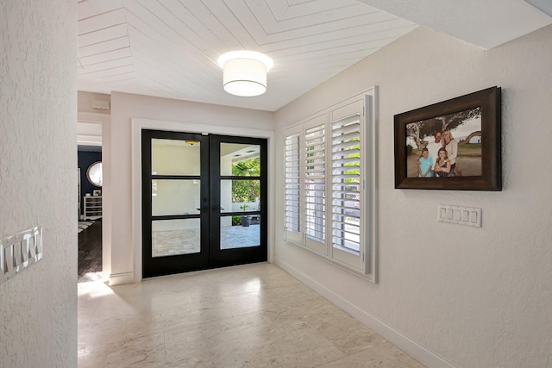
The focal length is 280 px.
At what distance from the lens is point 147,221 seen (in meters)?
3.70

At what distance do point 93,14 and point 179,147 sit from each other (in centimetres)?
214

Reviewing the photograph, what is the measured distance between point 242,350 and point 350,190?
5.31 feet

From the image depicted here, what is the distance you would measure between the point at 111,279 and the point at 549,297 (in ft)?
13.1

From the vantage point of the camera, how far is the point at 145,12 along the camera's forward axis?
1.83 metres

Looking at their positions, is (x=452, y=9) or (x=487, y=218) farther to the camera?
(x=487, y=218)

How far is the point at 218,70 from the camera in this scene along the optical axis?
2732 millimetres

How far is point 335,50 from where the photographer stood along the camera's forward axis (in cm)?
234

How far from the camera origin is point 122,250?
3486 mm

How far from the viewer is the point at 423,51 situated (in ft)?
6.56

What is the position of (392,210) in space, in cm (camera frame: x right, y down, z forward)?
(94, 22, 227)

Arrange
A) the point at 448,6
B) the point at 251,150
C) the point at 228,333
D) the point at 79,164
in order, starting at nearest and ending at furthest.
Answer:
the point at 448,6
the point at 228,333
the point at 251,150
the point at 79,164

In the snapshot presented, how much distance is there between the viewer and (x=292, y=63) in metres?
2.59

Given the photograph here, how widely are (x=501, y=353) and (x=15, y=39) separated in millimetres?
2490

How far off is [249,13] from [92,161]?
32.3 feet

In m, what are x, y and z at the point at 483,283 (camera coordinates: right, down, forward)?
(1.22, 0.58, 1.65)

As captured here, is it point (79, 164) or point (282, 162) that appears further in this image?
point (79, 164)

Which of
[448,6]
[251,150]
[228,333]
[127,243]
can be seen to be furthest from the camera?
[251,150]

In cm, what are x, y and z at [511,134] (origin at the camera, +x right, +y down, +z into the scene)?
(128, -27, 152)

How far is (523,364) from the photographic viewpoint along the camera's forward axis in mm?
1463

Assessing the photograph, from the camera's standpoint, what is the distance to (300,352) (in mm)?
2121

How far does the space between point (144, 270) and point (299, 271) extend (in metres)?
2.04

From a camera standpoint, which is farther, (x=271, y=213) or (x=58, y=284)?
(x=271, y=213)
